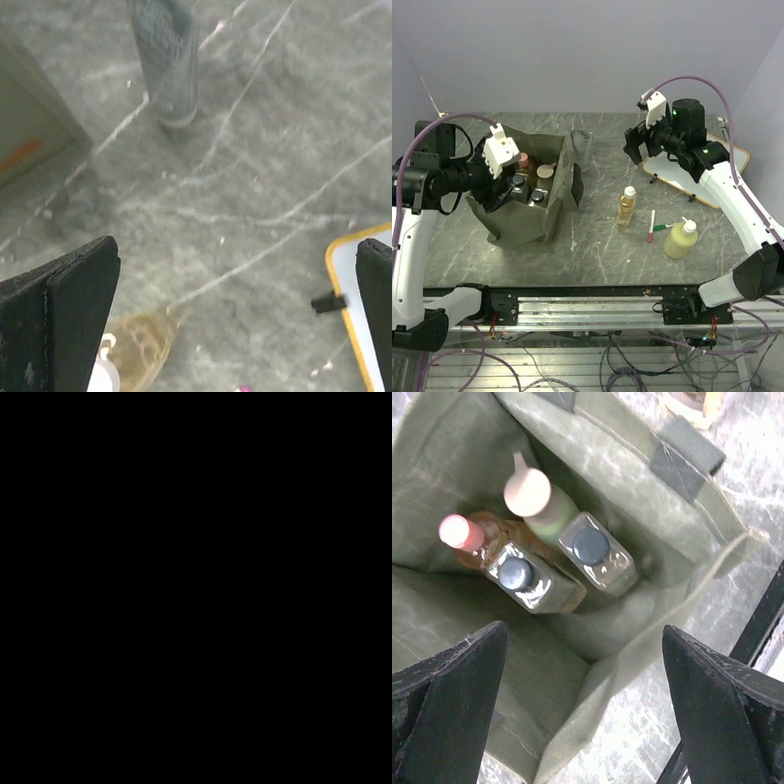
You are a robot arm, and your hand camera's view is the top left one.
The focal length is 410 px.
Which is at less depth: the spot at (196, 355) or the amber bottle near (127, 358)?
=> the amber bottle near (127, 358)
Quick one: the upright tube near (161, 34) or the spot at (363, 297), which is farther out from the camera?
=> the upright tube near (161, 34)
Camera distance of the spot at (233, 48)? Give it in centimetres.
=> 46.8cm
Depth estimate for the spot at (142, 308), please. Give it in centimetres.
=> 40.9cm
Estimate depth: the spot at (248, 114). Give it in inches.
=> 17.7in
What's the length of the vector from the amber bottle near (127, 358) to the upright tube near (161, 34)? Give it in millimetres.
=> 222mm
